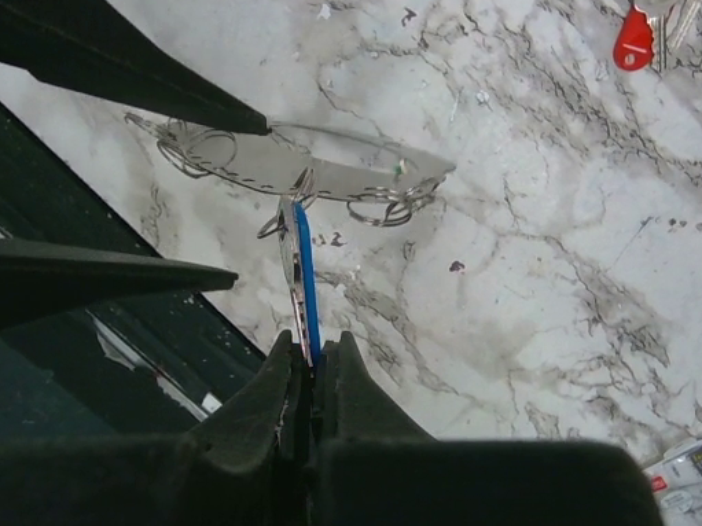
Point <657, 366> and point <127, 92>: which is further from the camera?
Point <657, 366>
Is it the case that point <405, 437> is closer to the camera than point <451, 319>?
Yes
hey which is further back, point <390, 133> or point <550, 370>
Point <550, 370>
